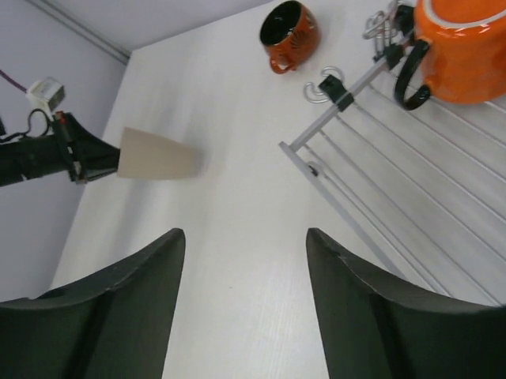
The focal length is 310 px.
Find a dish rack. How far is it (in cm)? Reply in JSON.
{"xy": [415, 179], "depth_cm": 32.4}
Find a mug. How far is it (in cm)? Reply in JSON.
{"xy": [296, 39], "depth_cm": 42.1}
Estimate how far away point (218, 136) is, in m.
0.53
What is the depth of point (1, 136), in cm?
41.2
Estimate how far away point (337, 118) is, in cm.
39.3
